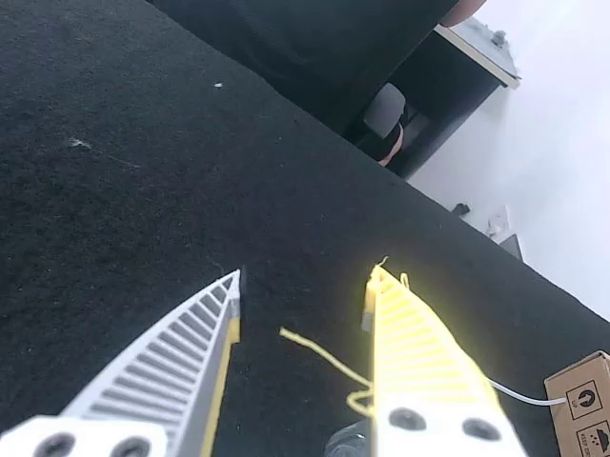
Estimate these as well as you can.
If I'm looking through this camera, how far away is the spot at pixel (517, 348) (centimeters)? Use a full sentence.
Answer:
From where the picture was taken, the spot at pixel (517, 348) is about 34.9 centimeters away.
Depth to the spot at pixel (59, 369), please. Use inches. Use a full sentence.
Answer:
The z-distance from the camera to the spot at pixel (59, 369) is 6.9 inches.
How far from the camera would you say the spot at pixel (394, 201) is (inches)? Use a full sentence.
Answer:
Looking through the camera, the spot at pixel (394, 201) is about 15.9 inches away.
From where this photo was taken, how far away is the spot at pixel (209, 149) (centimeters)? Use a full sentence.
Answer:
The spot at pixel (209, 149) is at a depth of 31.3 centimeters.
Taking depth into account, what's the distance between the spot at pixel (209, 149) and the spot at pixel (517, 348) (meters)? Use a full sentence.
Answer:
Measured point to point, the spot at pixel (209, 149) and the spot at pixel (517, 348) are 0.288 meters apart.
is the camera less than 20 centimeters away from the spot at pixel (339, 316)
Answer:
nope
